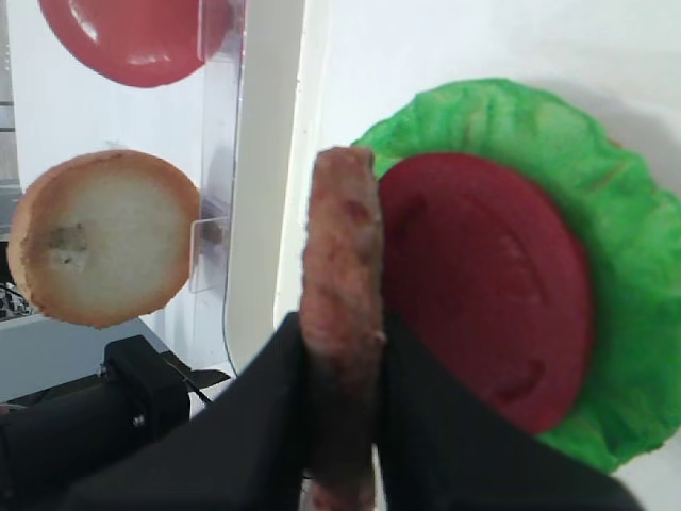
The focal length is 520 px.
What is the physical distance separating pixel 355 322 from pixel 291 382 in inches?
0.71

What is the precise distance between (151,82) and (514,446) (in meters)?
0.227

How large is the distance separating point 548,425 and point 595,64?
98mm

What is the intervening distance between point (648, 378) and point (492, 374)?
0.125 feet

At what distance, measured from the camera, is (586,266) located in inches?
5.04

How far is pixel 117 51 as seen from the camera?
225mm

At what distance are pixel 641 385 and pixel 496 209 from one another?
54 mm

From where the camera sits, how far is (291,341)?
3.95 inches

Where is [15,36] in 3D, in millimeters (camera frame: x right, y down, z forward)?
(-330, -204, 526)

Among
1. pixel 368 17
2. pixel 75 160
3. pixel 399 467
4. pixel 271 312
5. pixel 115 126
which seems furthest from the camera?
pixel 115 126

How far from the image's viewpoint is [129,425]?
15.94 inches

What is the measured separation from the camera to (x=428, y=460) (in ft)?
0.205

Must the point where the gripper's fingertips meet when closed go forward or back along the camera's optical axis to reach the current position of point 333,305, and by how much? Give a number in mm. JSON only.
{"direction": "back", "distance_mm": 24}

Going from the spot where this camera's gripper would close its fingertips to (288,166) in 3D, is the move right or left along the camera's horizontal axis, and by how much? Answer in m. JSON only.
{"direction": "left", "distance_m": 0.026}

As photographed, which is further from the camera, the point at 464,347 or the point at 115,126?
the point at 115,126

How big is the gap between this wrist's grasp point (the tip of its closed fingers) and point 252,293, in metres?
0.151

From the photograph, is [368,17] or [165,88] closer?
[368,17]

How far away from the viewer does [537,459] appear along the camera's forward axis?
6.3cm

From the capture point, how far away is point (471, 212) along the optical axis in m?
0.141

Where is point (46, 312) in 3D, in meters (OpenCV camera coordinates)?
(-0.144, 0.035, 0.253)

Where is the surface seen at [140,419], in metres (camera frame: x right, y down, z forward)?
(-0.158, 0.141, 0.408)

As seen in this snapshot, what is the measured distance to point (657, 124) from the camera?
5.31 inches

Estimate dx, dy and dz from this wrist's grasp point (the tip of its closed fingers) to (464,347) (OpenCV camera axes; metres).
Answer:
(0.036, 0.006, 0.029)

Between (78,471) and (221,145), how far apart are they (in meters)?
0.267

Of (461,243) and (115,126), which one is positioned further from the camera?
(115,126)

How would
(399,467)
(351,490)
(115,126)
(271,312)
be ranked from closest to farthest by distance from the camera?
(399,467)
(351,490)
(271,312)
(115,126)

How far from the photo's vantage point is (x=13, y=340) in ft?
3.423
